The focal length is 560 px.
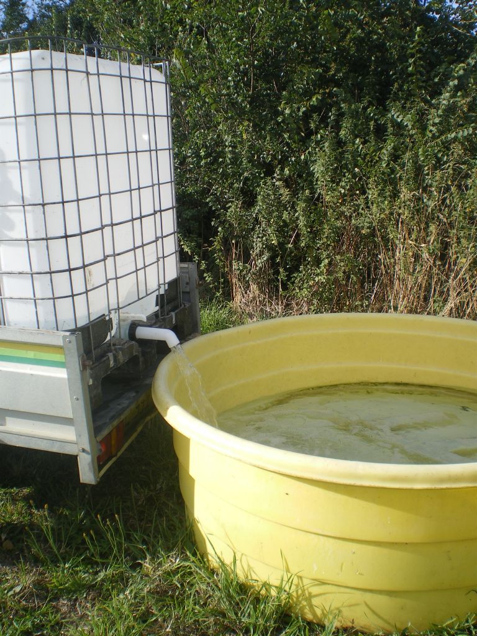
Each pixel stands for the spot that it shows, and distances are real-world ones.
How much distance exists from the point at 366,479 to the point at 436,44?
15.6 ft

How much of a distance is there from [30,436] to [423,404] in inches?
82.0

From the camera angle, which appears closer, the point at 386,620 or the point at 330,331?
the point at 386,620

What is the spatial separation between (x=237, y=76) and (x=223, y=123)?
0.42 m

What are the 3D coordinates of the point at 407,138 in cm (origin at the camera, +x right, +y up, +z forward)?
(130, 138, 427)

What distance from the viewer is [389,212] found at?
13.6 feet

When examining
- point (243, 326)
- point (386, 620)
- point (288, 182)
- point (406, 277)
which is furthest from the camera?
point (288, 182)

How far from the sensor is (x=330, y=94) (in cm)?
499

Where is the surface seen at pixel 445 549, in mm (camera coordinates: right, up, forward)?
(624, -701, 1677)

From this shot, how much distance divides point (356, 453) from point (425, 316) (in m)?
1.05

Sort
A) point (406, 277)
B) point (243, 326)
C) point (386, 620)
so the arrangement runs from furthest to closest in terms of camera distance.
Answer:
1. point (406, 277)
2. point (243, 326)
3. point (386, 620)

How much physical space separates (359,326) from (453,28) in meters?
3.30

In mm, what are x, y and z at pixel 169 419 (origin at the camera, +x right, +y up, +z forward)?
(-243, -356, 1945)

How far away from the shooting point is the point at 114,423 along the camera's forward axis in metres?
2.03

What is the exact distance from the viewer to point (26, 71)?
1760mm

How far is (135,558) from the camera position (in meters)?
2.12

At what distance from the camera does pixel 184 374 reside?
8.13ft

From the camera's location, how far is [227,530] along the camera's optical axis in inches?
75.2

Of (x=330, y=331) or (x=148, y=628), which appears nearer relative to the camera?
(x=148, y=628)

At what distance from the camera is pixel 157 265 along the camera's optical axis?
2.54 m

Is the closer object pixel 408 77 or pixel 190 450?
pixel 190 450

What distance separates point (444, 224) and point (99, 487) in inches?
117

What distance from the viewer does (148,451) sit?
275 centimetres
